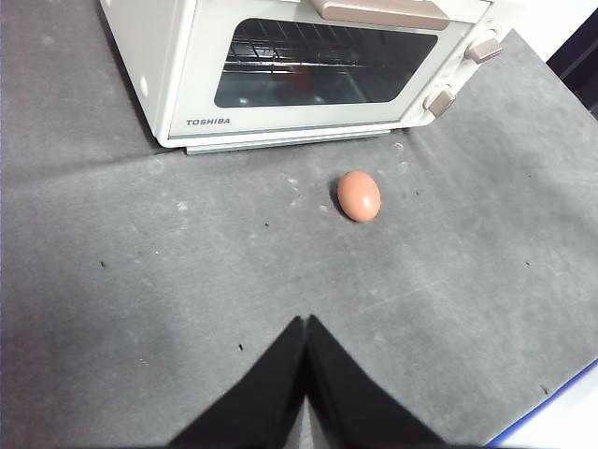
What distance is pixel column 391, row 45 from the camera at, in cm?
42.0 cm

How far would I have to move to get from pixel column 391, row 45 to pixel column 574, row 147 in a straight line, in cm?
55.6 cm

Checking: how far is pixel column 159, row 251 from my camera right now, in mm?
356 mm

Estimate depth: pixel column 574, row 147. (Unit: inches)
31.2 in

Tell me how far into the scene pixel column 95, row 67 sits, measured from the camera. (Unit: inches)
17.3 in

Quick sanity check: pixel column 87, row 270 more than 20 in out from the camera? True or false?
false

